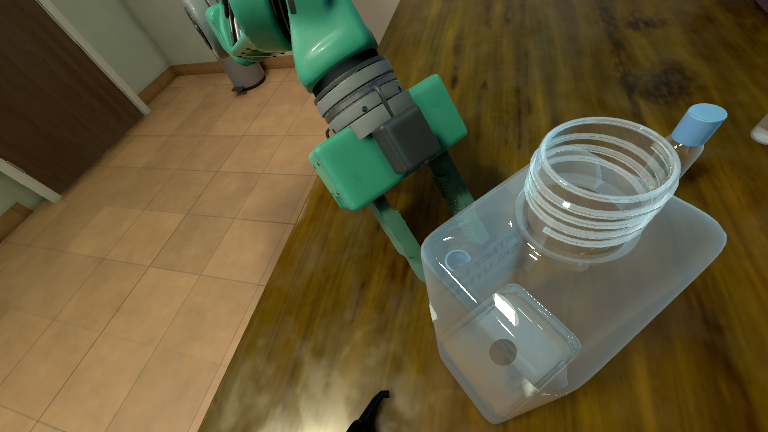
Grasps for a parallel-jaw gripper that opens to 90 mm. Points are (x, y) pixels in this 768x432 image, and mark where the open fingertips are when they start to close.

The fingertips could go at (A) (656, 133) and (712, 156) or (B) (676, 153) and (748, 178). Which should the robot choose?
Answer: A

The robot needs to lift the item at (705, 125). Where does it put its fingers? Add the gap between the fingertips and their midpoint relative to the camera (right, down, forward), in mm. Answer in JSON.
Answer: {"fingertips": [[653, 133], [717, 154]], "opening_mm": 45, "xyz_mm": [251, -61, 254]}

